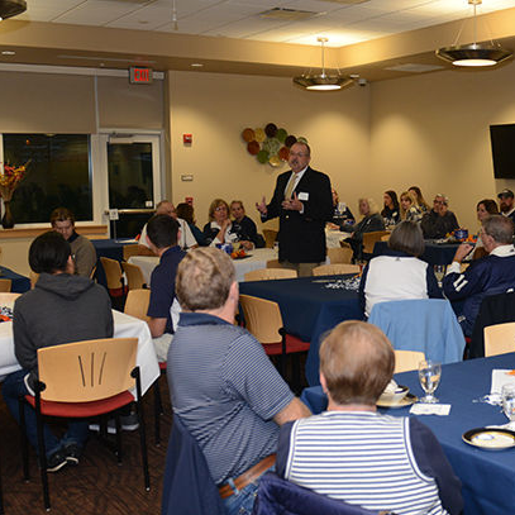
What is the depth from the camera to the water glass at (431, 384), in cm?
299.4
